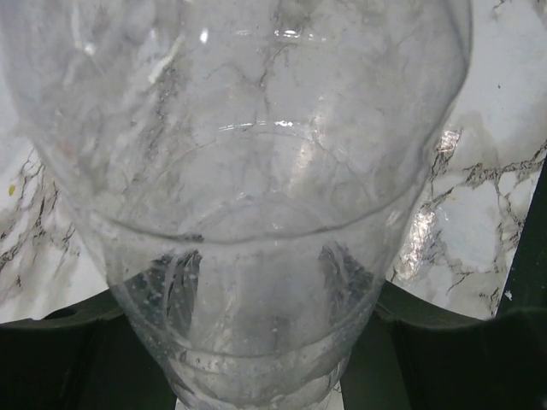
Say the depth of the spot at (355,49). 24.7 centimetres
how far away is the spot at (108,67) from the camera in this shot 26.9 centimetres
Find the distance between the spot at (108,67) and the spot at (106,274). 16.6 centimetres
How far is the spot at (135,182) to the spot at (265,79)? 12.2 centimetres
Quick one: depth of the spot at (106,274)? 22.5 centimetres
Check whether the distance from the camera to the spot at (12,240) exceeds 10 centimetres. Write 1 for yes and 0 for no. 1
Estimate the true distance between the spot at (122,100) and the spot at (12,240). 12.8 centimetres
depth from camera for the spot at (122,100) 25.8 centimetres
